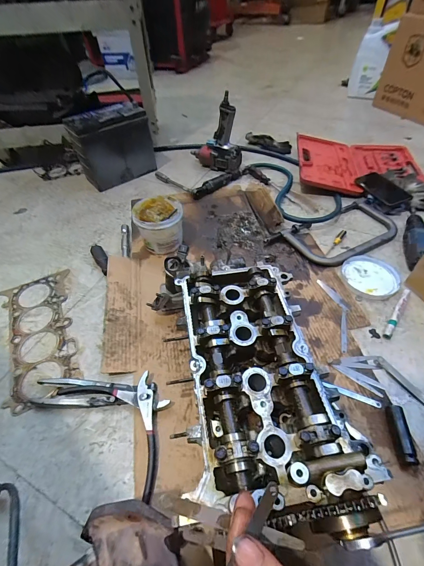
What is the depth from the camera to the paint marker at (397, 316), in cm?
57.4
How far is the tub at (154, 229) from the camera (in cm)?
71.4
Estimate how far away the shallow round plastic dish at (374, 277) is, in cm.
64.3
